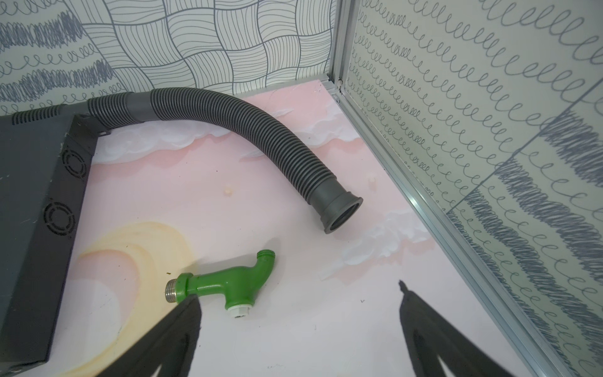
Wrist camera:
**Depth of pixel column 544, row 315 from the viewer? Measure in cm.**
23.7 cm

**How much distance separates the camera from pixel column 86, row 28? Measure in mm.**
284 mm

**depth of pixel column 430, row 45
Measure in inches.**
10.7 in

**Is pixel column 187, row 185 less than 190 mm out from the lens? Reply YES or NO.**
NO

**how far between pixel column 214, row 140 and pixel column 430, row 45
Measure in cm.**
32.9 cm

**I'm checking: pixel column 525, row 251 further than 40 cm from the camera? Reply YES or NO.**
NO

